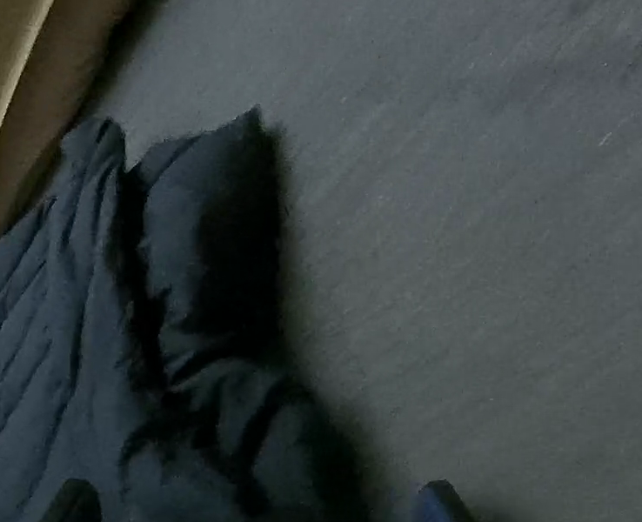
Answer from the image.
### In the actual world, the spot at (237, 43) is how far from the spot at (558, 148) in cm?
about 23.7cm

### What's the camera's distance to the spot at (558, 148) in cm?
about 14.6cm

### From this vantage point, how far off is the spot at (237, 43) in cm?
about 32.1cm

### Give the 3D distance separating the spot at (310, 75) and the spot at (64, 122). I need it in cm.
about 45.0cm

